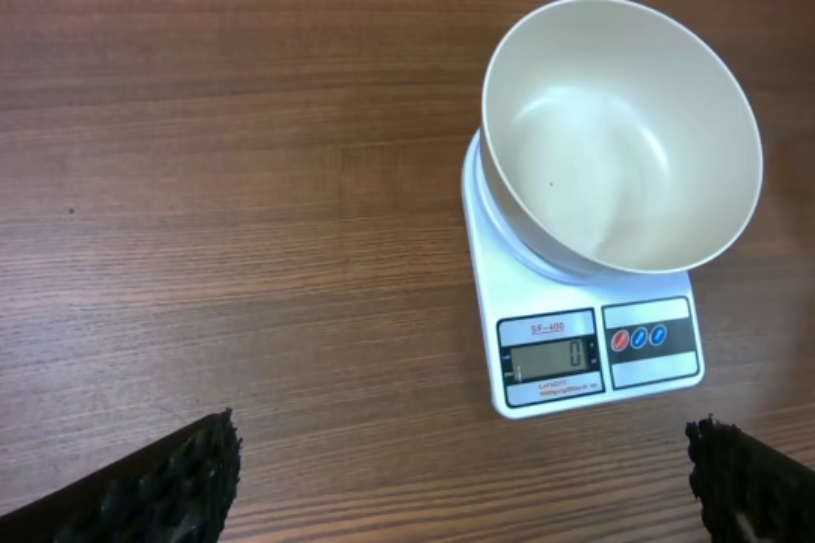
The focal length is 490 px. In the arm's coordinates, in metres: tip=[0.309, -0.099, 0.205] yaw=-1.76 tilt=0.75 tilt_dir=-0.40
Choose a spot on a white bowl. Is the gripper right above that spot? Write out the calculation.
White bowl: pixel (627, 136)
Going straight down, the gripper lands at: (405, 420)
Offset right in the picture ≈ 0.140 m
Offset up in the picture ≈ 0.191 m
Picture right, in the arm's axes = (cos(yaw), sin(yaw)) = (cos(-1.76), sin(-1.76)) = (-0.188, -0.982)
Picture up, in the arm's axes = (-sin(yaw), cos(yaw)) = (0.982, -0.188)
Move = offset right × picture right + offset up × picture up = 0.140 × (-0.188, -0.982) + 0.191 × (0.982, -0.188) = (0.161, -0.173) m
Goal = tip + move = (0.309, -0.099) + (0.161, -0.173) = (0.470, -0.272) m
Distance to move = √(0.161² + (-0.173)²) = 0.236 m
Lined up (within 0.02 m)? 0.236 ≥ 0.02, so no
